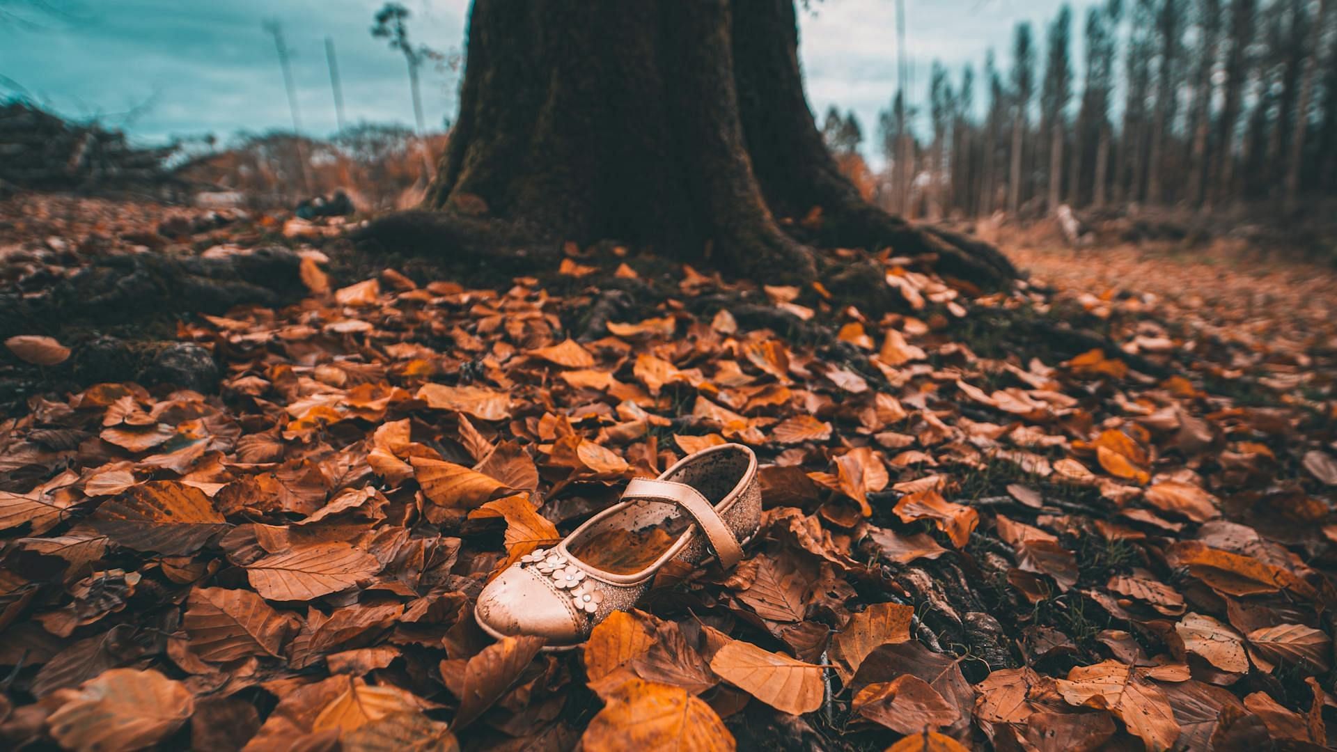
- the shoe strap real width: 0.011 m
